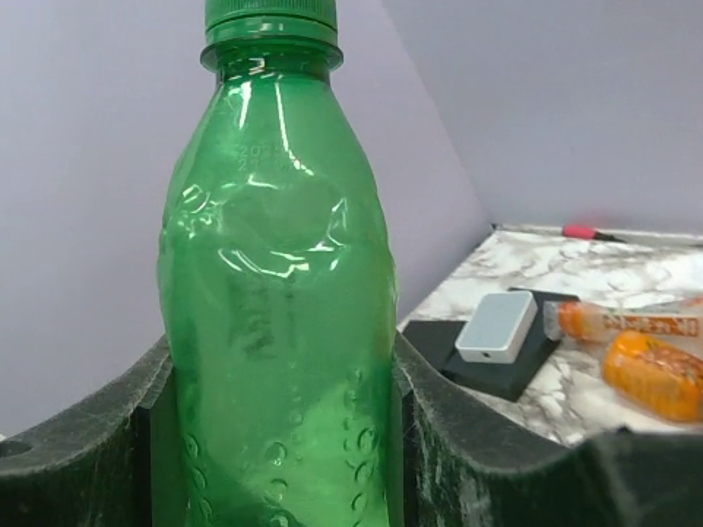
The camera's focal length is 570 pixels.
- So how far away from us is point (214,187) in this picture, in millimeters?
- 110 mm.
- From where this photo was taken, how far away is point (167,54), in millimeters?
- 697 mm.
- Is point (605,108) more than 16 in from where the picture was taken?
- Yes.
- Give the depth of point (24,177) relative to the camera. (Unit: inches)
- 24.6 in.
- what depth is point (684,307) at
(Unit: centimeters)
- 58.1 cm.
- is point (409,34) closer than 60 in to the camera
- Yes.
